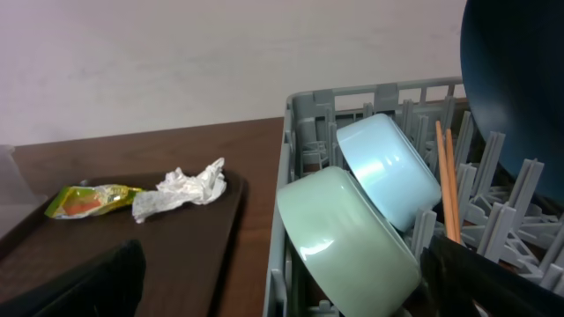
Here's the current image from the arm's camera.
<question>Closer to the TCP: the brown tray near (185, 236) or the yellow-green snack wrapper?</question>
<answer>the brown tray</answer>
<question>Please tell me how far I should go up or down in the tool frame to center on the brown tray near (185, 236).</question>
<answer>down: 6.2 inches</answer>
